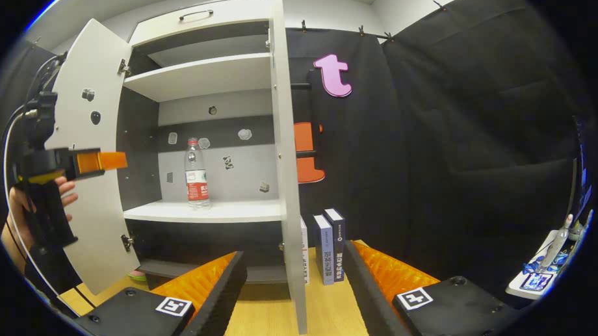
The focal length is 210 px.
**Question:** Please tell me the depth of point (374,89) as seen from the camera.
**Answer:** about 0.984 metres

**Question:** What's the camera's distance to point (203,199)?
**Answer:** about 0.557 metres

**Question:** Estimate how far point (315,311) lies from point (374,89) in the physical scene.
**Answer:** about 1.146 metres

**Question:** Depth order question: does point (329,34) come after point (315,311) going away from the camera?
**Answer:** yep

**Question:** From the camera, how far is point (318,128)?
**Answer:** about 0.946 metres

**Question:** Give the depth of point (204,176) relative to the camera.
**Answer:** about 0.561 metres

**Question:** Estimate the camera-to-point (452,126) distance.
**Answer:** about 0.744 metres

